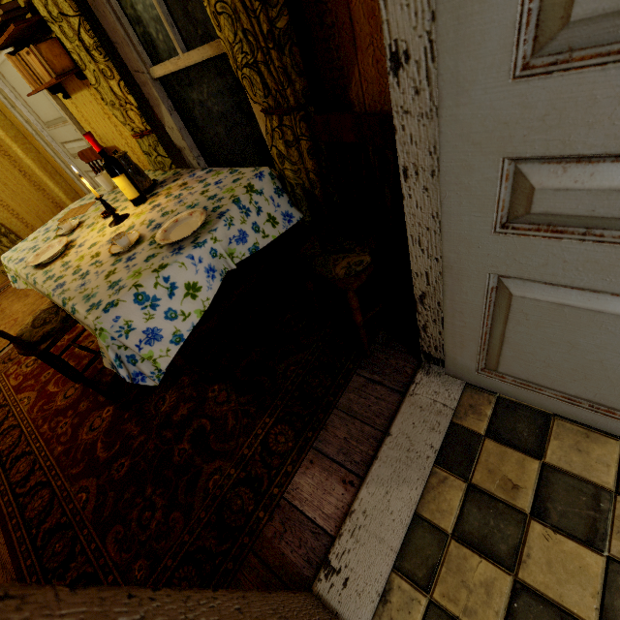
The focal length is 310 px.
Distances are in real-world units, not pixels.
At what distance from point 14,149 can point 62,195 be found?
0.72m

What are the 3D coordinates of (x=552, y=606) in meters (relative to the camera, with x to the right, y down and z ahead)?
(0.78, 0.95, 0.99)

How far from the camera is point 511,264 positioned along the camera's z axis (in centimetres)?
90

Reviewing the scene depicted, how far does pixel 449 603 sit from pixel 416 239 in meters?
1.26

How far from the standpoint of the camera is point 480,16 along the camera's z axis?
562mm

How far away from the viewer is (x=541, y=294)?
36.5 inches

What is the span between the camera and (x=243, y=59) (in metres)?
1.40

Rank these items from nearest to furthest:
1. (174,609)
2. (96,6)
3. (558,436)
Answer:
1. (174,609)
2. (558,436)
3. (96,6)

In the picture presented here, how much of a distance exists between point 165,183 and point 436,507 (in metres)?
2.57

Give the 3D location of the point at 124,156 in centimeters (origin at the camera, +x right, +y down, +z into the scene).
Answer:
(-128, -106, 213)

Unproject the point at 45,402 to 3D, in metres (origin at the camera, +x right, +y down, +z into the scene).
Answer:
(-2.11, 0.74, 2.47)

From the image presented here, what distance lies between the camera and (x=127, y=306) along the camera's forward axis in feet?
4.59

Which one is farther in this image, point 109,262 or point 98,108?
point 98,108

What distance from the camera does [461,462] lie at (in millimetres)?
1322

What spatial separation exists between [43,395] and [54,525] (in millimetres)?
1212

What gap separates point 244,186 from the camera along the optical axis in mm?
1773

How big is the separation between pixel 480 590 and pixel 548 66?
59.2 inches

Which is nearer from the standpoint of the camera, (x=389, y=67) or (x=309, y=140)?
(x=389, y=67)

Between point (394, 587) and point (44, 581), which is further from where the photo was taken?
point (44, 581)

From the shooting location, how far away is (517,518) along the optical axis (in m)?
1.15

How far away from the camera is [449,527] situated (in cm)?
120

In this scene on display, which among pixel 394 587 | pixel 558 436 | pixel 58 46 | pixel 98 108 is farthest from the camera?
pixel 98 108

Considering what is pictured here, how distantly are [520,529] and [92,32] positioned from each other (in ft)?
10.9
